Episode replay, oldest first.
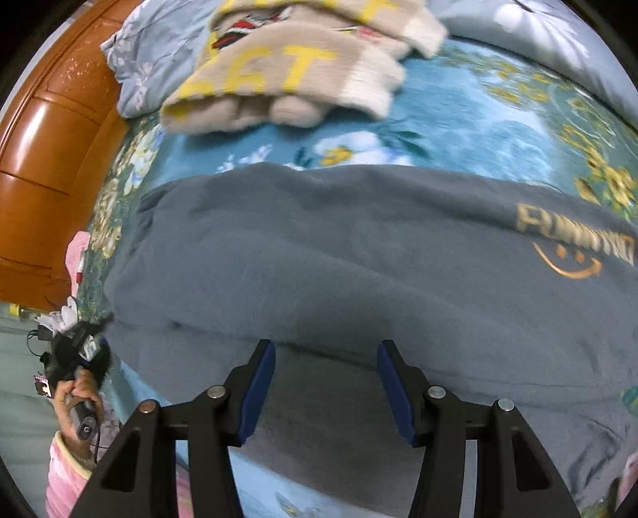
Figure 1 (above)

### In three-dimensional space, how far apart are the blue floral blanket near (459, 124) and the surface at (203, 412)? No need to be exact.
~0.26 m.

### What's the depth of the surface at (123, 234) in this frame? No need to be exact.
~0.36 m.

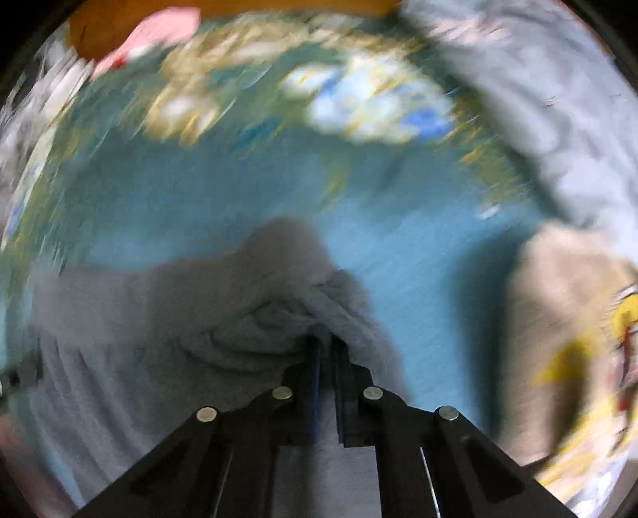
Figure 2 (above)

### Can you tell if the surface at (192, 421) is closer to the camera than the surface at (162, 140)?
Yes.

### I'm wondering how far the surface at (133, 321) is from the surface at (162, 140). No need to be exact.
~0.17 m.

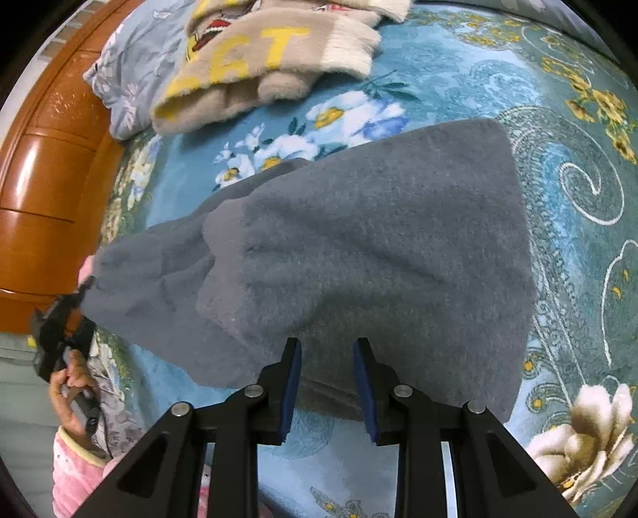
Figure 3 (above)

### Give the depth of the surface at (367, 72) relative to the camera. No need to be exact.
~0.17 m.

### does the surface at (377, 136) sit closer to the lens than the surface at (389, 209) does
No.

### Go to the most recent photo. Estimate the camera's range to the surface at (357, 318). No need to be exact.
~0.14 m.

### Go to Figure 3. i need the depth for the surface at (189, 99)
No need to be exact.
~0.21 m.

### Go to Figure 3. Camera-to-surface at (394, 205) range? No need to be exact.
~0.11 m.

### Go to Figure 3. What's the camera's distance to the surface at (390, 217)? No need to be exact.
~0.12 m.

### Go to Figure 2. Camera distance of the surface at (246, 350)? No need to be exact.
~0.12 m.

